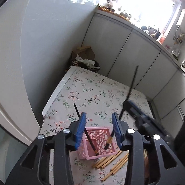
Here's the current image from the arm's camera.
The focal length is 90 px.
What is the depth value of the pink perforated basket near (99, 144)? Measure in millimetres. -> approximately 233 millimetres
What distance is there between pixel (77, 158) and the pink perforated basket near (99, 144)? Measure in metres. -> approximately 0.085 metres
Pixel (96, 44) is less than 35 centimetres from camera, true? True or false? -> false
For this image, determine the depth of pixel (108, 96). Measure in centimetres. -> approximately 45.7 centimetres
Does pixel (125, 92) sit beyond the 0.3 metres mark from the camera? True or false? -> true
